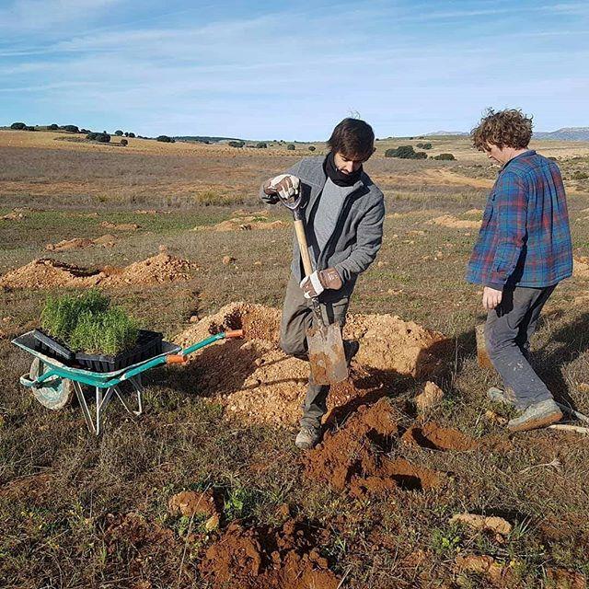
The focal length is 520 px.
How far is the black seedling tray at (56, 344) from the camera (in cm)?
403.5
